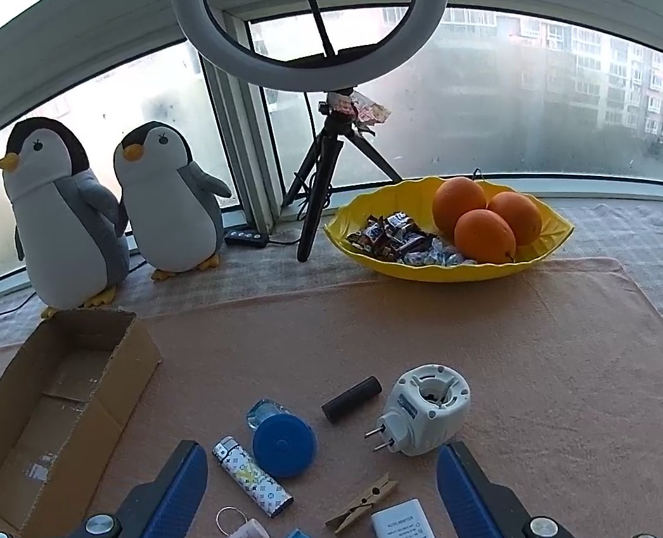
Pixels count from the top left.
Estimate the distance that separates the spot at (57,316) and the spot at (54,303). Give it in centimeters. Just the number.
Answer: 14.0
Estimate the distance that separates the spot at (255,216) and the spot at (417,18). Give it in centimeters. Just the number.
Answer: 35.9
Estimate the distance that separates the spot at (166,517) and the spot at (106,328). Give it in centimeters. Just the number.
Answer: 37.8
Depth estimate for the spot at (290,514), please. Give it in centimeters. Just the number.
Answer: 24.5
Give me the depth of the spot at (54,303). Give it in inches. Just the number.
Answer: 19.5
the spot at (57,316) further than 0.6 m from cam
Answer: Nope
